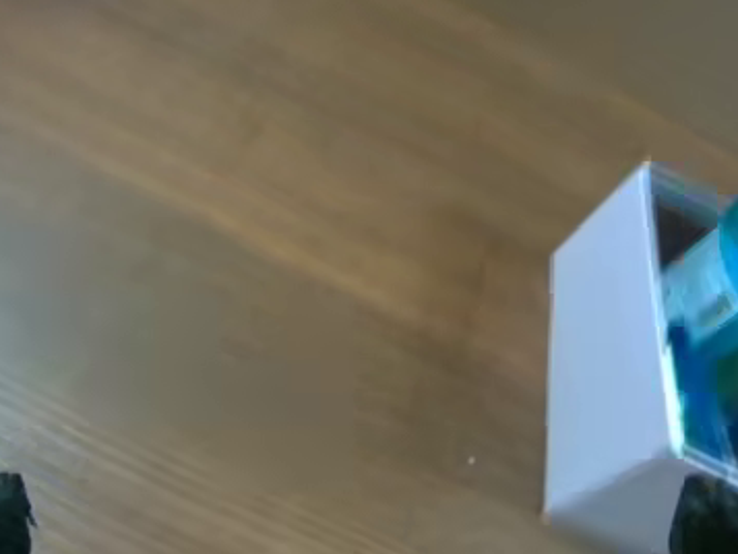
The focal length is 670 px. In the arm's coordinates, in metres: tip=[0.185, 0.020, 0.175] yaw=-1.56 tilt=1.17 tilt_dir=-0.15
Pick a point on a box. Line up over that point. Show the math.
Box: at (608, 377)
Where the gripper would land: below the image
Gap right in the image ≈ 0.189 m
Gap up in the image ≈ 0.135 m
Image right, in the arm's axes = (cos(yaw), sin(yaw)) = (cos(-1.56), sin(-1.56)) = (0.011, -1.000)
Image up, in the arm's axes = (-sin(yaw), cos(yaw)) = (1.000, 0.011)
Move = gap right × image right + gap up × image up = 0.189 × (0.011, -1.000) + 0.135 × (1.000, 0.011) = (0.137, -0.188) m
Target = tip + move = (0.185, 0.020) + (0.137, -0.188) = (0.322, -0.168) m
Distance to move = √(0.137² + (-0.188)²) = 0.233 m
Lined up to begin with (within 0.02 m)? 0.233 ≥ 0.02, so no
